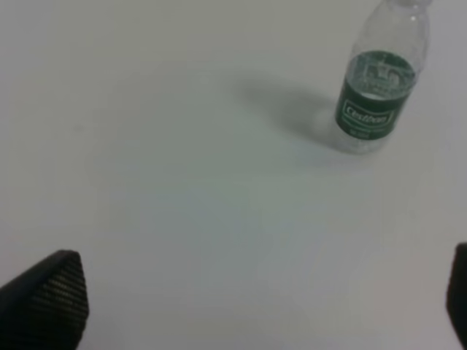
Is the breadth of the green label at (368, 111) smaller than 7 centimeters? yep
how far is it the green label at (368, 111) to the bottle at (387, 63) ~4.7 centimeters
